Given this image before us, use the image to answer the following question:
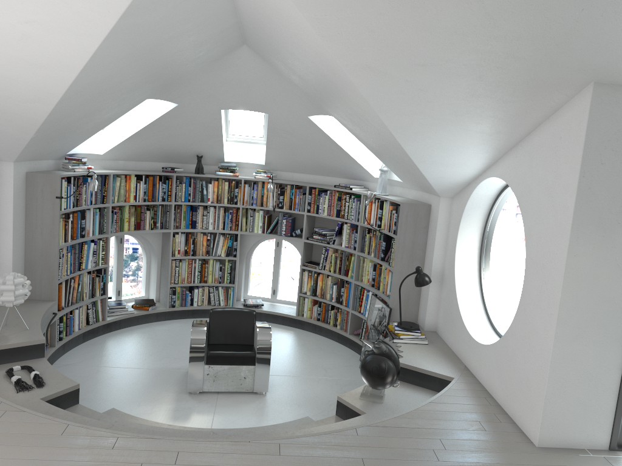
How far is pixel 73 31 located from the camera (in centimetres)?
311

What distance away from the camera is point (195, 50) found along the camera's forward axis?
4.68m

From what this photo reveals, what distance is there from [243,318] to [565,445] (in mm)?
3389

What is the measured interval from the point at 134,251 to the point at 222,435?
23.9 metres

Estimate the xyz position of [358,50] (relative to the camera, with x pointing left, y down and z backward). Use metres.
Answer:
(-0.28, -0.98, -3.15)

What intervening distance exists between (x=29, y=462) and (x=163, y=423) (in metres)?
1.57

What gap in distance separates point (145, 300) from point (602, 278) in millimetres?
5771

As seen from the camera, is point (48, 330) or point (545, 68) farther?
point (48, 330)

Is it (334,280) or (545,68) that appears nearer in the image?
(545,68)

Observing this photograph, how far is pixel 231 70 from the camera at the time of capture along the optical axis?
5877mm

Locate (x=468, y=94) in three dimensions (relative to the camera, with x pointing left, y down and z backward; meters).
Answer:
(-1.05, -0.82, -3.59)

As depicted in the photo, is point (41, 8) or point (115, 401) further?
point (115, 401)

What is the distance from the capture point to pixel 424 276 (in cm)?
550

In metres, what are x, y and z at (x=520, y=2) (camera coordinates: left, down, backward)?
(-1.05, -1.07, -2.68)

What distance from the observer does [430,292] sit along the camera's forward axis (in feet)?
19.1

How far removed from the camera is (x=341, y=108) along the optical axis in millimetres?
4890

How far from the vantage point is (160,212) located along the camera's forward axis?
23.8ft

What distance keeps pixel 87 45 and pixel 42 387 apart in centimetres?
270

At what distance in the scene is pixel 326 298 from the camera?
291 inches

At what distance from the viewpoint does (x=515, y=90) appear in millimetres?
3512

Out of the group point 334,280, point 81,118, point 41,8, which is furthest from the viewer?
point 334,280

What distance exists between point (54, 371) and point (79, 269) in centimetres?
195

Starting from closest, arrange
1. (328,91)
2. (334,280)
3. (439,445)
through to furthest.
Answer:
(439,445) < (328,91) < (334,280)
